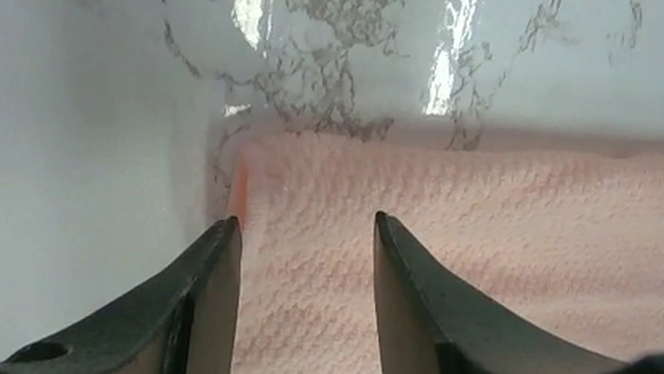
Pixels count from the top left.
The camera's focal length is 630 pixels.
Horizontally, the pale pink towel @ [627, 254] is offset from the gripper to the right.
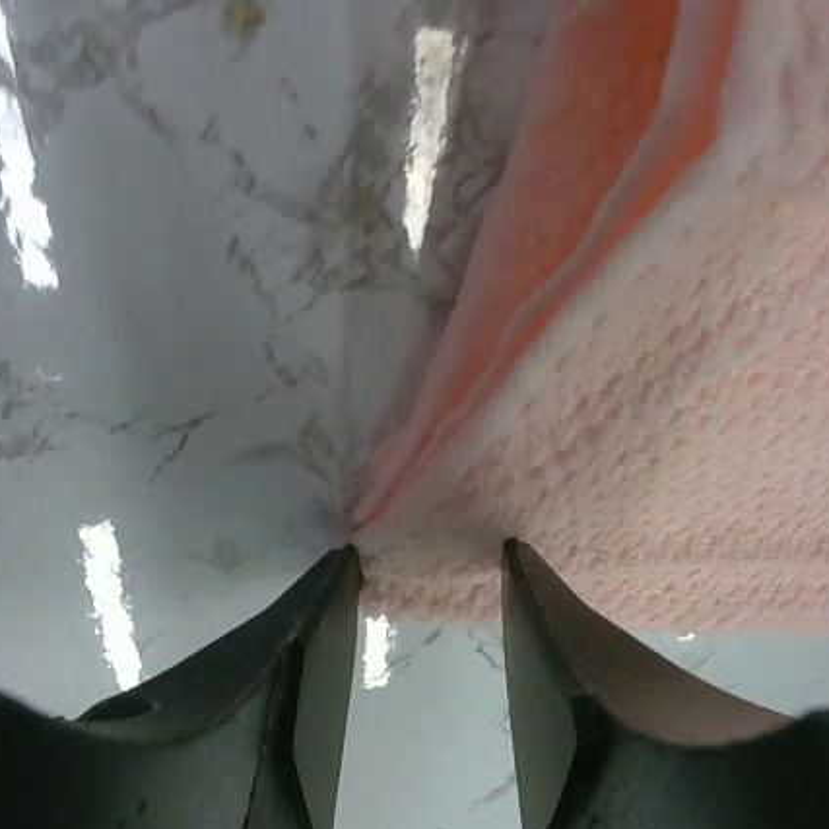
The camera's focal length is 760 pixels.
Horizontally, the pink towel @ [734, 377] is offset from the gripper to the right.
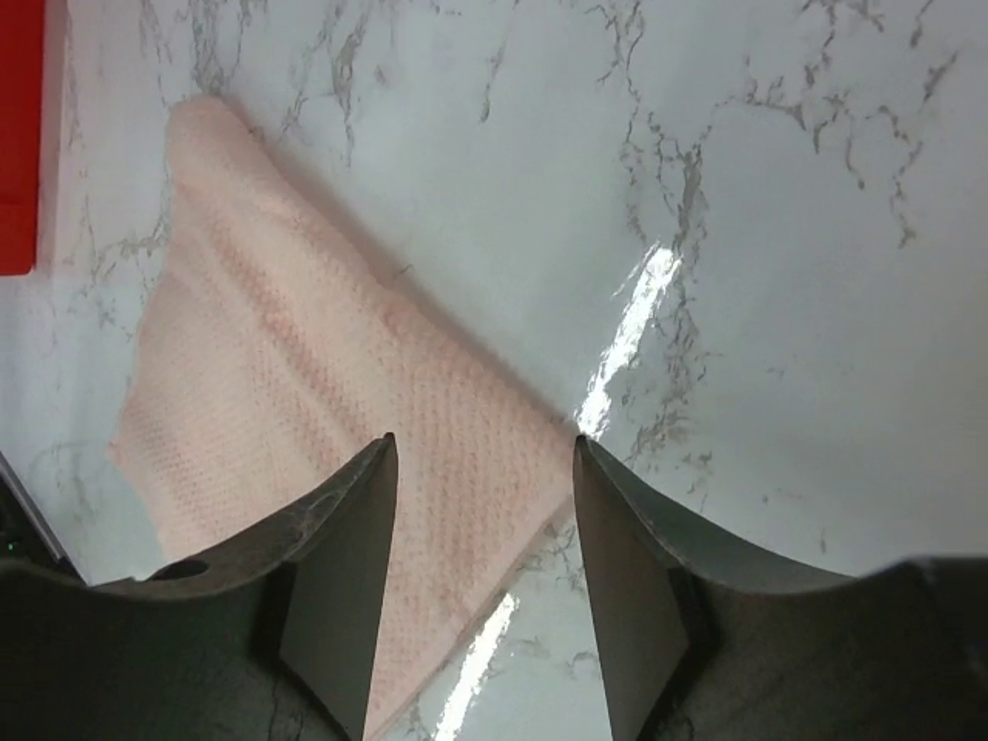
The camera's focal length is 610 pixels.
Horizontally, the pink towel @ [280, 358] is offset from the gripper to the left.
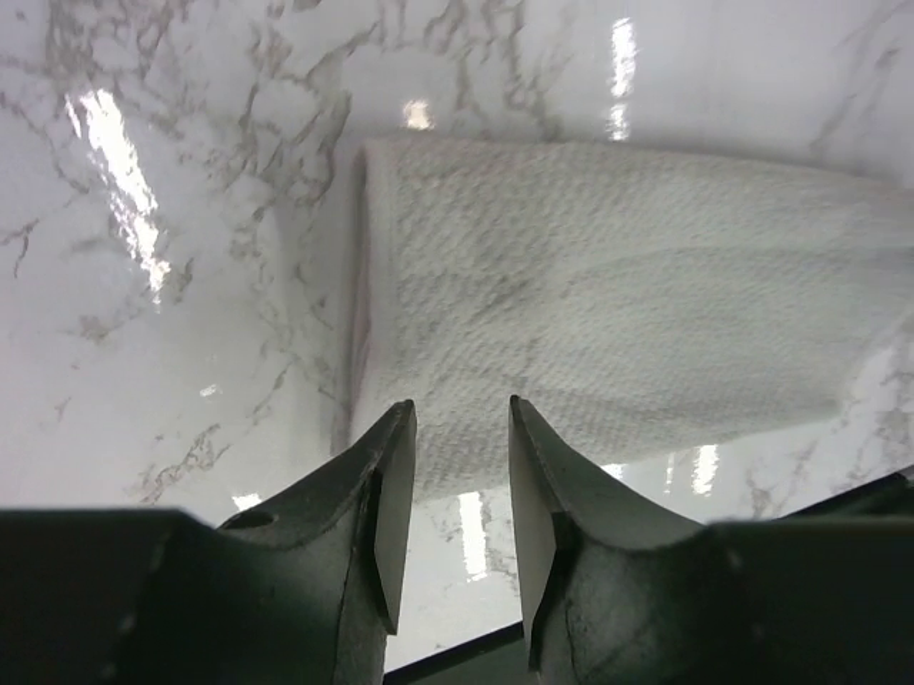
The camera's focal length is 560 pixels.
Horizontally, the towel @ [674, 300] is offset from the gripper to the right.
